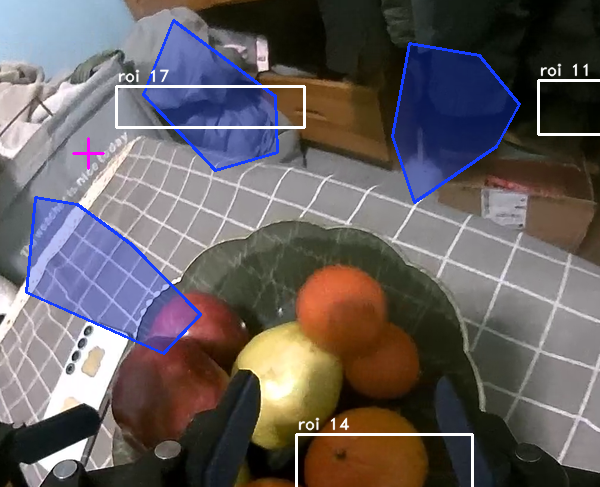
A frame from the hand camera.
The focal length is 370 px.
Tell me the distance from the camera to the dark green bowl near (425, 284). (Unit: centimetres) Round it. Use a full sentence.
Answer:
The depth of the dark green bowl near (425, 284) is 20 cm.
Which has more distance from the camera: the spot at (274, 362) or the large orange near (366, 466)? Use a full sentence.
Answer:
Measured from the camera, the farther of the large orange near (366, 466) and the spot at (274, 362) is the spot at (274, 362).
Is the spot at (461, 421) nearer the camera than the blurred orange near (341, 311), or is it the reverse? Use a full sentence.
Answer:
Between the spot at (461, 421) and the blurred orange near (341, 311), the lens is nearest to the spot at (461, 421).
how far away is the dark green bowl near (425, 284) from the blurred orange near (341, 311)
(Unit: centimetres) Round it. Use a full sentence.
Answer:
From the blurred orange near (341, 311) to the dark green bowl near (425, 284) it is 5 cm.
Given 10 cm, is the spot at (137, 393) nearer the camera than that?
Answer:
no
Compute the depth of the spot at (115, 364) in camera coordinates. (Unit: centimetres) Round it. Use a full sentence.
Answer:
The range from the camera to the spot at (115, 364) is 29 cm.
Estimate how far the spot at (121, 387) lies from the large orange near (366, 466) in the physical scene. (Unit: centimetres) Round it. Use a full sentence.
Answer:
The real-world distance between the large orange near (366, 466) and the spot at (121, 387) is approximately 12 cm.
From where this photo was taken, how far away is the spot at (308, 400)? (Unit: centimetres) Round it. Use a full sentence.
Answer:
Looking through the camera, the spot at (308, 400) is about 18 cm away.
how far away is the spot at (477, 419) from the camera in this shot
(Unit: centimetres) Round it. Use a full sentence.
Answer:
From where the picture was taken, the spot at (477, 419) is about 8 cm away.
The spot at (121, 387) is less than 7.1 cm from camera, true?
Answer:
no
